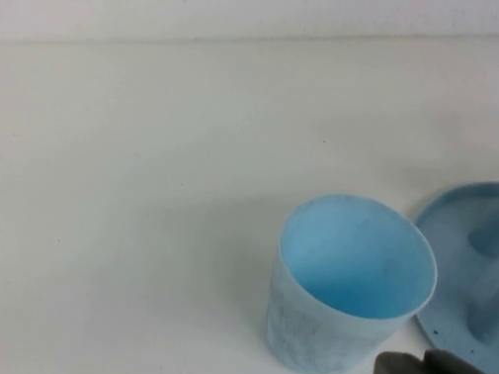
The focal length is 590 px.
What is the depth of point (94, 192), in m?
0.449
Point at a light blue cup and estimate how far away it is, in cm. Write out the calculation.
Position in the image: (354, 272)
Edge pixels: (267, 337), (405, 218)
Span in the image = √((405 - 267)² + (337 - 218)²) = 182 px
True span ≈ 10.9 cm
Depth = focal length · true span / span in the image = 590 · 10.9 / 182 = 35.3 cm
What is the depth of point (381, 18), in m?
0.583
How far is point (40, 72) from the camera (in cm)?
52.7
